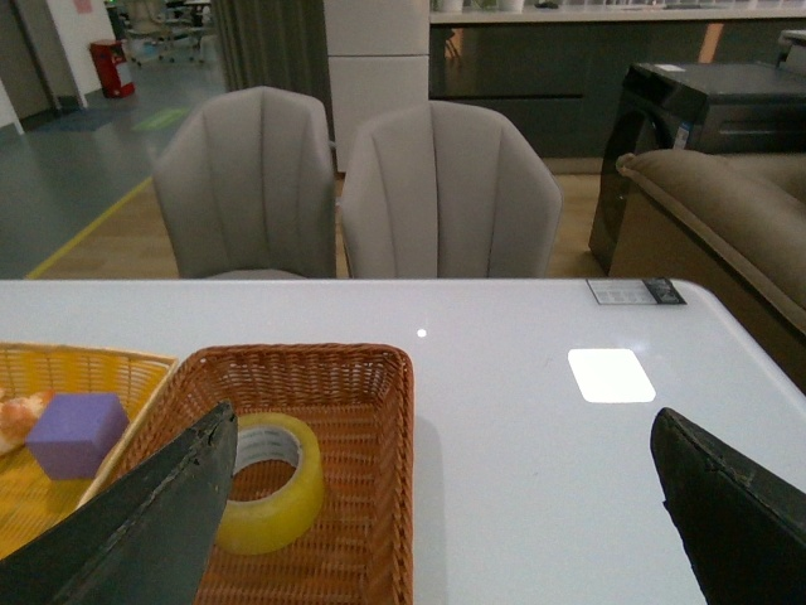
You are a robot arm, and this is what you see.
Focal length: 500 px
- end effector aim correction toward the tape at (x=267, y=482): Left 13.7 centimetres, down 30.9 centimetres
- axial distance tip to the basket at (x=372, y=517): 21.5 centimetres
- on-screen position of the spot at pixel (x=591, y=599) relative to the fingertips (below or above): Below
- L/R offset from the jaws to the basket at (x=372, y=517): Left 3.6 centimetres
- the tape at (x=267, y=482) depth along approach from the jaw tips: 25.1 centimetres
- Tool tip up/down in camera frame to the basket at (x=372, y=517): Down
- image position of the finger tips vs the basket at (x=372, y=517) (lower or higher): Higher
